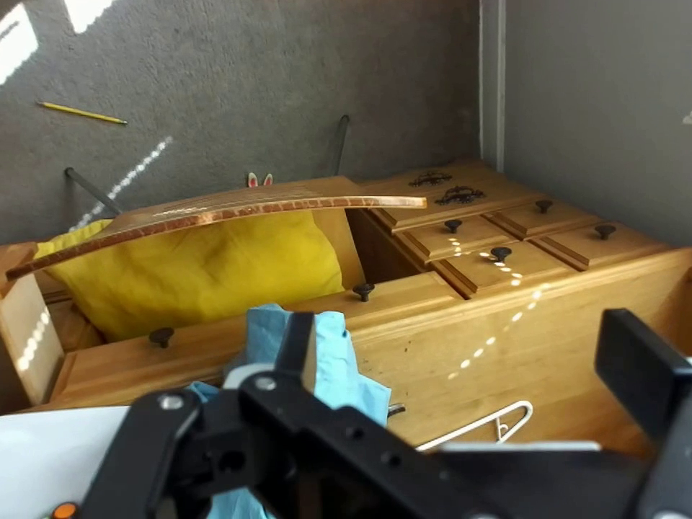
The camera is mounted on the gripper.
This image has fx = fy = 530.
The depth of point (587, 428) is 80 centimeters.
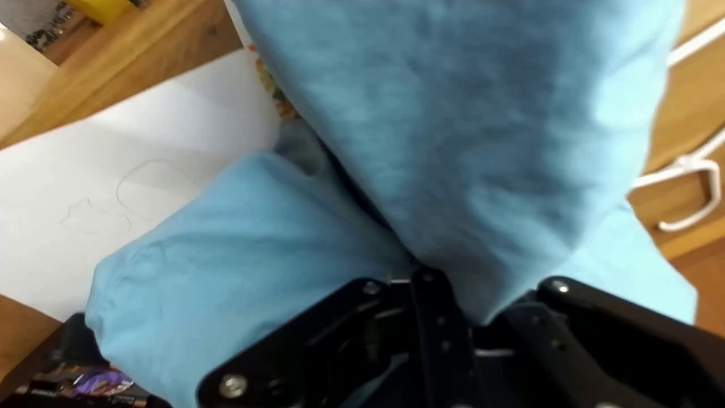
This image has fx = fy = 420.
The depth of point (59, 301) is 35 centimeters.
